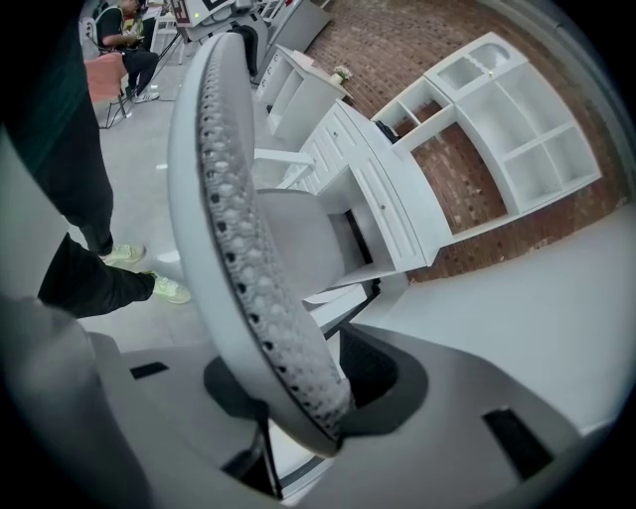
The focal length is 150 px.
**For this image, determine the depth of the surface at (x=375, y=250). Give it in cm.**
about 141.1 centimeters

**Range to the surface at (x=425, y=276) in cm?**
about 111.7 centimeters

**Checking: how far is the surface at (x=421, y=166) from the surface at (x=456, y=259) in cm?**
about 77.5 centimeters

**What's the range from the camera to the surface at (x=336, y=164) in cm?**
about 77.3 centimeters

